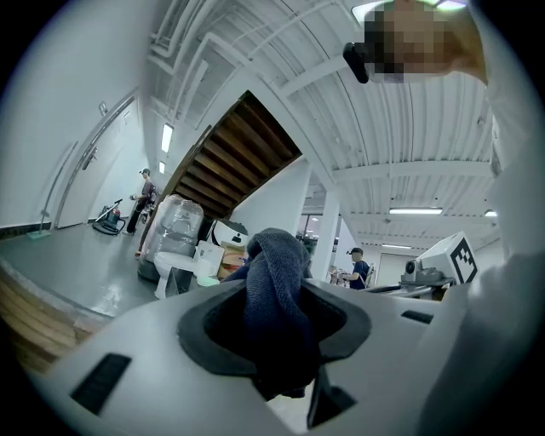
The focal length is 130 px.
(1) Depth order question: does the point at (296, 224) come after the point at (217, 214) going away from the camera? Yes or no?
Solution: no
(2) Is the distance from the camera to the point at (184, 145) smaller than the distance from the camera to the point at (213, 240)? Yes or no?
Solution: no
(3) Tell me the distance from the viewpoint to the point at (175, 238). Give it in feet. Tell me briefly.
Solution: The distance from the camera to the point at (175, 238) is 4.3 feet.
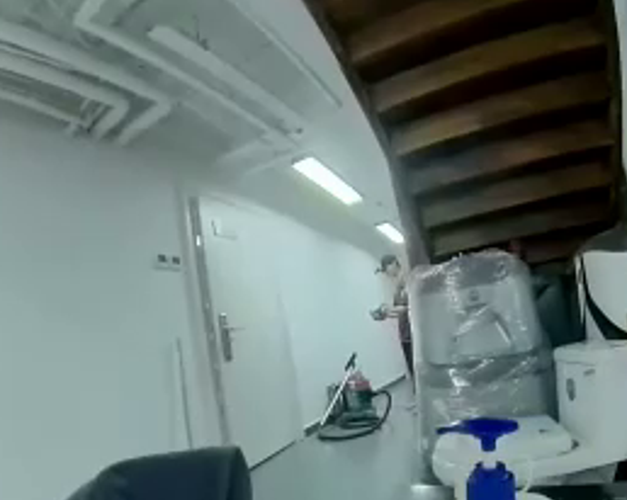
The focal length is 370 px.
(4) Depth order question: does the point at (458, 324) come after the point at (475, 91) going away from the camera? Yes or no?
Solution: no
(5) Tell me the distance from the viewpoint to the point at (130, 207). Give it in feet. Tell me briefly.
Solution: The distance from the camera to the point at (130, 207) is 6.9 feet.
